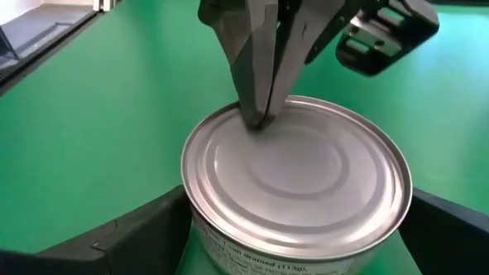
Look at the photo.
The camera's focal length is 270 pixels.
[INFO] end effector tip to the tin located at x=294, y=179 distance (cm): 1.3
